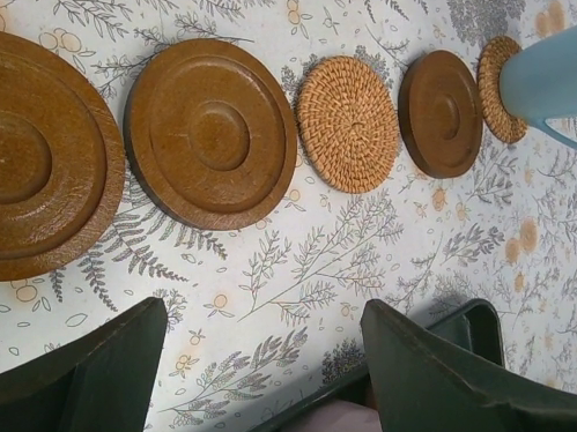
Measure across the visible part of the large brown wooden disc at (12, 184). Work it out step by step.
Actual span: about 10.7 cm
Opposite edges: (12, 35), (12, 278)
Span in the image = 278 - 35 = 243 px
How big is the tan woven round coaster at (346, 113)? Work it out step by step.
Actual span: about 9.8 cm
Opposite edges: (327, 59), (370, 190)
Span in the image = sqrt((370 - 327)^2 + (190 - 59)^2) = 138 px
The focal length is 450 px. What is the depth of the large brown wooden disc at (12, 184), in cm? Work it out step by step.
Distance from the camera = focal length * actual span / span in the image = 450 * 10.7 / 243 = 19.8 cm
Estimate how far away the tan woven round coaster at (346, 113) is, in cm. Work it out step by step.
Distance from the camera = focal length * actual span / span in the image = 450 * 9.8 / 138 = 32.0 cm
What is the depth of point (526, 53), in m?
0.427
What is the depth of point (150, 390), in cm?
13.2
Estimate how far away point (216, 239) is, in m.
0.272
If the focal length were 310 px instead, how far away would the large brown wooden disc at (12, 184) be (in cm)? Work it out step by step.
Distance from the camera = focal length * actual span / span in the image = 310 * 10.7 / 243 = 13.7 cm
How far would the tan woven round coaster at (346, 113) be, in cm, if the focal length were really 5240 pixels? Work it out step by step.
Distance from the camera = focal length * actual span / span in the image = 5240 * 9.8 / 138 = 372.1 cm
